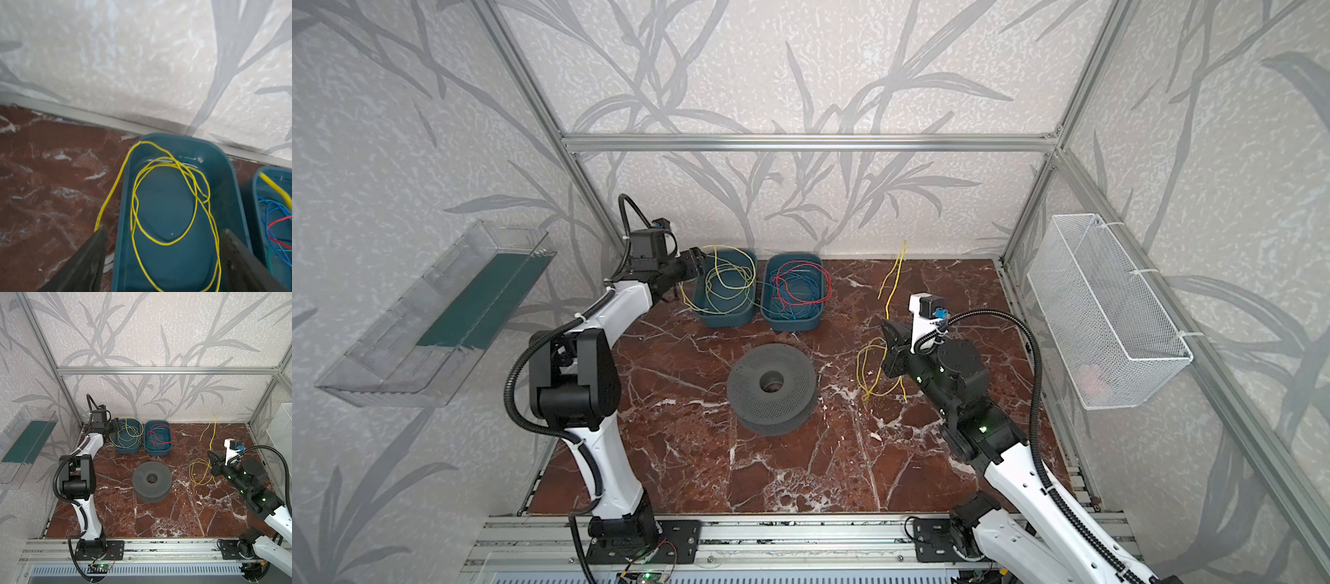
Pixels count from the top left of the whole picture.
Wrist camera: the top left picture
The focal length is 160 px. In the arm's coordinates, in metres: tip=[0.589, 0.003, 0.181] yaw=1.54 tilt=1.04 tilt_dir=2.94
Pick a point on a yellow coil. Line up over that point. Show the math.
Yellow coil: at (165, 242)
Spot straight below the gripper: (130, 248)
Error right in the image ≈ 0.051 m
Error up in the image ≈ 0.007 m
Image right, in the arm's axes = (cos(yaw), sin(yaw)) = (cos(1.54), sin(1.54)) = (0.031, 1.000)
Image up, in the arm's axes = (-sin(yaw), cos(yaw)) = (-1.000, 0.031)
Move = error right · image right + error up · image up = 0.051 · (0.031, 1.000) + 0.007 · (-1.000, 0.031) = (-0.005, 0.051) m
New position = tip + move = (0.589, 0.003) + (-0.005, 0.051) = (0.584, 0.054) m
Distance to move = √((-0.005)² + 0.051²) = 0.051 m
Lined up before the move (within 0.02 m)? 0.051 ≥ 0.02, so no
